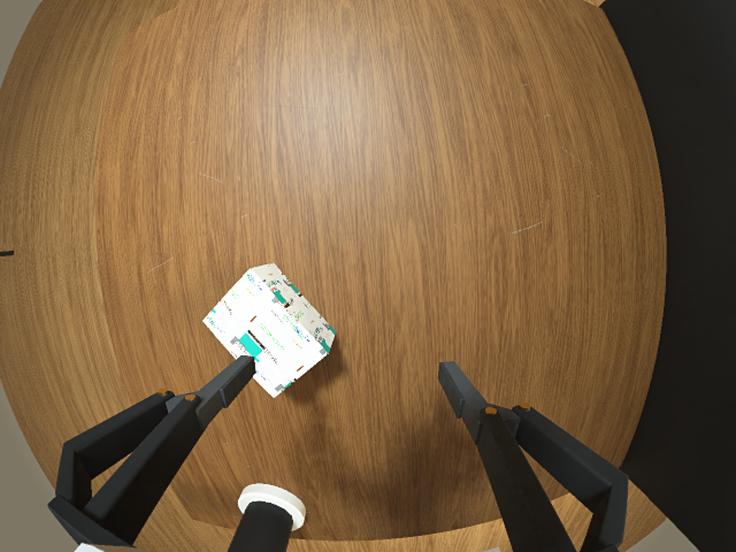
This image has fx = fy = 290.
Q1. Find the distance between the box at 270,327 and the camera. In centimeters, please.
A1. 19.8

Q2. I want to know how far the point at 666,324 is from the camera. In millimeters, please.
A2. 250

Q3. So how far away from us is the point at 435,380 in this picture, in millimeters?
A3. 260

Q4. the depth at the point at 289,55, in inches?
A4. 8.8

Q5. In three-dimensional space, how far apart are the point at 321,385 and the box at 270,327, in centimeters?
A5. 9.7

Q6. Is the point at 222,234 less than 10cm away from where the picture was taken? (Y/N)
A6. N.

